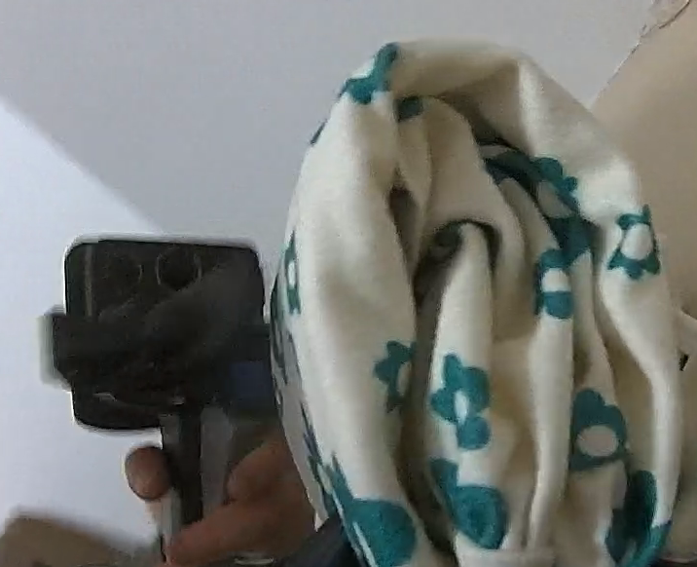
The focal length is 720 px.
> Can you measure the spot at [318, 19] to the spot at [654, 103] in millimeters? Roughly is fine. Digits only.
294
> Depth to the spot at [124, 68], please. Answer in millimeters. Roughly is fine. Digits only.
598
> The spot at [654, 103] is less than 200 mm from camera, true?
no
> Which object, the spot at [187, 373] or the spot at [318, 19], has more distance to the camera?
spot at [318, 19]
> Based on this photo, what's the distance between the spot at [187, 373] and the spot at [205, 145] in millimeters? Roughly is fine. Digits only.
383
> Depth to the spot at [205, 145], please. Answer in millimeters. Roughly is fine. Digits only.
605
